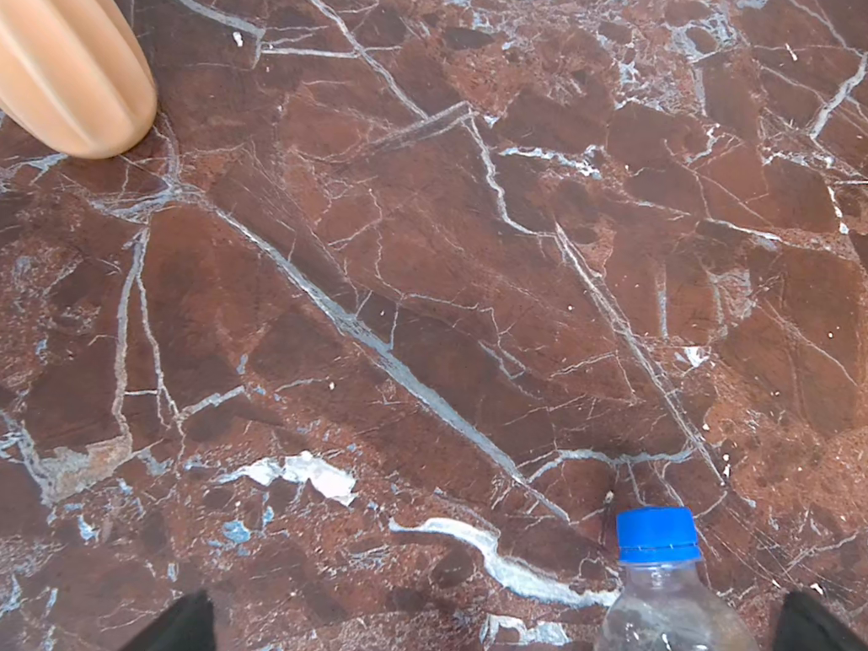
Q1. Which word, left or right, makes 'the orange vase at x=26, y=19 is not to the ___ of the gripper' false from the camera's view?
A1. left

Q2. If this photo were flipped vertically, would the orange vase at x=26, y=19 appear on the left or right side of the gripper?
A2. left

